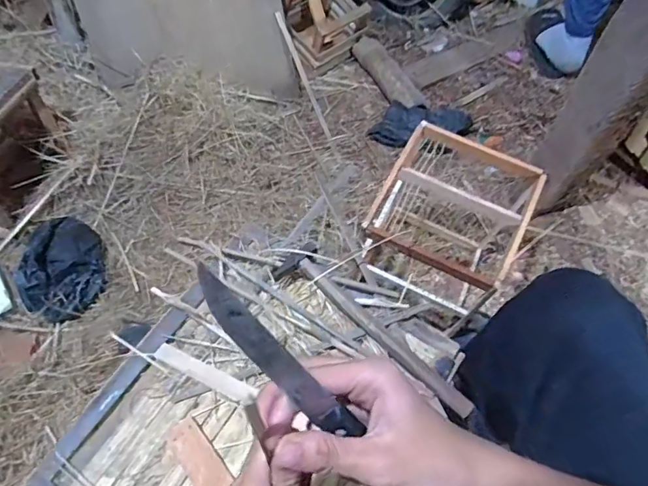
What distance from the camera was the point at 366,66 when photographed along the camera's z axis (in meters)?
1.401

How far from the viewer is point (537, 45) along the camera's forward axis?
4.494 feet

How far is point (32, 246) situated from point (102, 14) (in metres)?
0.578

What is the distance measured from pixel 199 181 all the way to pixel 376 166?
1.442 feet

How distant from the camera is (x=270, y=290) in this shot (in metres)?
0.608

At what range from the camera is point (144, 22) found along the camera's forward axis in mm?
1151

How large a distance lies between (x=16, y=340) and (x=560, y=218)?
1147 millimetres

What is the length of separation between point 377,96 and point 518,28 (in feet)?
1.675

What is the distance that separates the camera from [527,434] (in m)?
0.499

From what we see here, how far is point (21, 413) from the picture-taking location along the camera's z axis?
838 millimetres

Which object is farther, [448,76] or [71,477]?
[448,76]

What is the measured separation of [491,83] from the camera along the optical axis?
1352 mm

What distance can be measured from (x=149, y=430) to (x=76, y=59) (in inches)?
44.02

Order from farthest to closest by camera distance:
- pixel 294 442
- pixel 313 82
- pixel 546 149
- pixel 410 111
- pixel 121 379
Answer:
pixel 313 82
pixel 410 111
pixel 546 149
pixel 121 379
pixel 294 442

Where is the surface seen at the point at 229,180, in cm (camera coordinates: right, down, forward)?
(-23.3, -15.4, 116.1)

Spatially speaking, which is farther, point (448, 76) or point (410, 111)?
point (448, 76)

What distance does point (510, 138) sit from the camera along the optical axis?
1192mm

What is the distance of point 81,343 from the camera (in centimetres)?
94.9

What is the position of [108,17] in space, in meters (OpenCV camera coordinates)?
(-0.518, -0.543, 1.133)

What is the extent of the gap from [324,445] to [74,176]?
3.598ft

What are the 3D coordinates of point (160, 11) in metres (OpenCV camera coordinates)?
(-0.399, -0.565, 1.148)

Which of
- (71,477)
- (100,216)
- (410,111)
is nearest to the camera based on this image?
(71,477)
